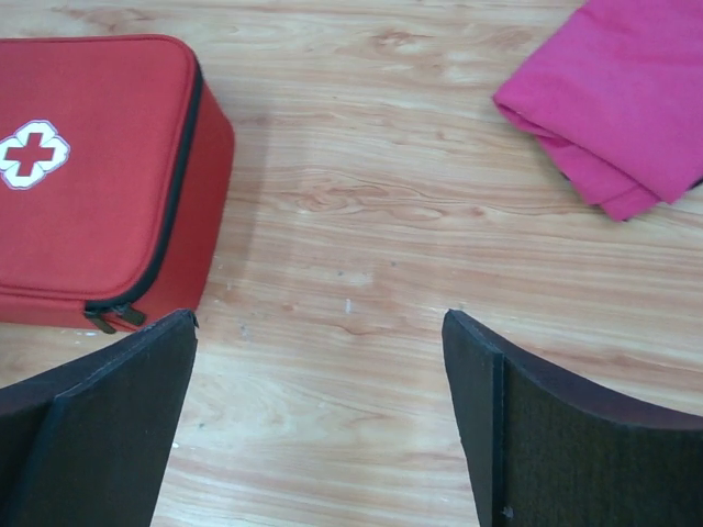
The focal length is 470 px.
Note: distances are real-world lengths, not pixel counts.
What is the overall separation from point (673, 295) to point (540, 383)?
0.360 metres

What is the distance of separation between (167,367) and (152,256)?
217mm

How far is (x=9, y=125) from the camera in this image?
1.201 ft

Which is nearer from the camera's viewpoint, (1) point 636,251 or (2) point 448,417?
(2) point 448,417

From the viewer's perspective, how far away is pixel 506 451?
9.7 centimetres

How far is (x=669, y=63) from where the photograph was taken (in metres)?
0.385

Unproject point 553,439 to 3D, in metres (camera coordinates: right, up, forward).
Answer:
(0.032, -0.028, 0.076)

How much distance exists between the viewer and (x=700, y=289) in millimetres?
377

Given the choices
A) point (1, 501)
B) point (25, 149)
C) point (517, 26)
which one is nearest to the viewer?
point (1, 501)

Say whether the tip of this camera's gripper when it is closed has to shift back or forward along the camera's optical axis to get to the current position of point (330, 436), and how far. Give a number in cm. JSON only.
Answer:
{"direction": "forward", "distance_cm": 21.4}

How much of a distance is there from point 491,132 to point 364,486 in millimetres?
322

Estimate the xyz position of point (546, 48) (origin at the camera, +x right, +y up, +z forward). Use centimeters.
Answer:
(16.6, 18.3, 40.5)

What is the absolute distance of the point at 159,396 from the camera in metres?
0.120

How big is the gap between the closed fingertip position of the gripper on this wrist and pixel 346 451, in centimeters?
24.3

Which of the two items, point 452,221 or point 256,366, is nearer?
point 256,366

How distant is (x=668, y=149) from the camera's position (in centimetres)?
36.2

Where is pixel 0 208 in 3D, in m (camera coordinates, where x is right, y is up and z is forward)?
(-0.263, 0.042, 0.342)

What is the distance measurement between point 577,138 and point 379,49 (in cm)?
21.9

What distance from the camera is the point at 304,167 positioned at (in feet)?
1.449

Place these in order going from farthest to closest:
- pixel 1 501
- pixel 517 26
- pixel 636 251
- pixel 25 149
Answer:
pixel 517 26 → pixel 636 251 → pixel 25 149 → pixel 1 501

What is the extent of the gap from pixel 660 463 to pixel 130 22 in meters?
0.623

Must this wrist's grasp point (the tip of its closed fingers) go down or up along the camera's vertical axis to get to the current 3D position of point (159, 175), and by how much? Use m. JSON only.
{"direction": "up", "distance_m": 0.083}

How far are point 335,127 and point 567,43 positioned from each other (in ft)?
0.696

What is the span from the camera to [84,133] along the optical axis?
14.07 inches

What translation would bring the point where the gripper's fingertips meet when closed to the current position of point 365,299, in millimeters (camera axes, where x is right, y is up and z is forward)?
(22, -11, 247)

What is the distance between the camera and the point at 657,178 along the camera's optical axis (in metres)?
0.360

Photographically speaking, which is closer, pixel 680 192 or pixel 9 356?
pixel 680 192
